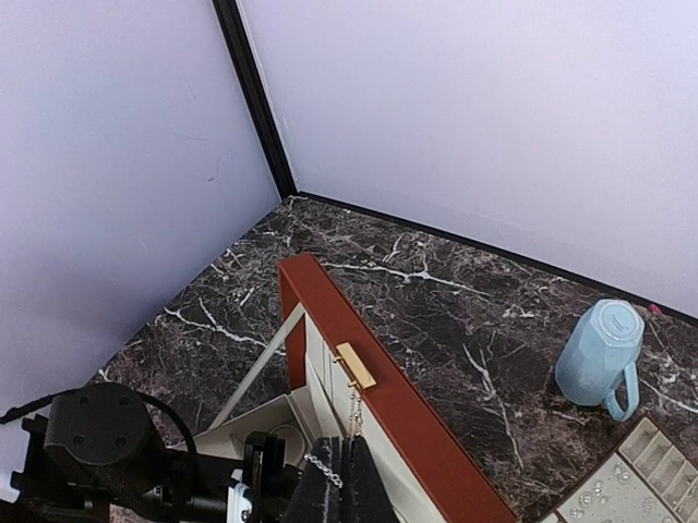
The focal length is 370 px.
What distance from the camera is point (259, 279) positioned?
604 mm

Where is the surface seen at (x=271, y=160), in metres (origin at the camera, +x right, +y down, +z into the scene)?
(-0.142, -0.213, 0.755)

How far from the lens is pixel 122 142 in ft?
1.67

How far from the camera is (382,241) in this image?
608 millimetres

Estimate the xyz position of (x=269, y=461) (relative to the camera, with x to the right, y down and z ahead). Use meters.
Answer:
(-0.048, 0.140, 0.234)

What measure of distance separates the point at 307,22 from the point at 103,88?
33.2 centimetres

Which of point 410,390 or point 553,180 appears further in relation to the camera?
point 553,180

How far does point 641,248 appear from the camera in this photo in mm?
386

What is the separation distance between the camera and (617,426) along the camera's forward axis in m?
0.31

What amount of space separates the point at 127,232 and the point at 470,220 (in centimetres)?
56.5

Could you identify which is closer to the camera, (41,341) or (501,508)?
(501,508)

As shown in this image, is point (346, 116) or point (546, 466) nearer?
point (546, 466)

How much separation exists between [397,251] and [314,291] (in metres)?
0.35

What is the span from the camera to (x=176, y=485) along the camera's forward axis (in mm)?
206

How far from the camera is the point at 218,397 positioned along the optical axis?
0.45 m

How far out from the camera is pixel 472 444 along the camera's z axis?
34.7 centimetres

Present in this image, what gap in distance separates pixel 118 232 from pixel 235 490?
0.51m

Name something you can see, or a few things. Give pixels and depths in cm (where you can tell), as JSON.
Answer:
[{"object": "silver chain", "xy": [324, 470]}, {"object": "pale blue mug", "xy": [600, 354], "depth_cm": 28.8}]
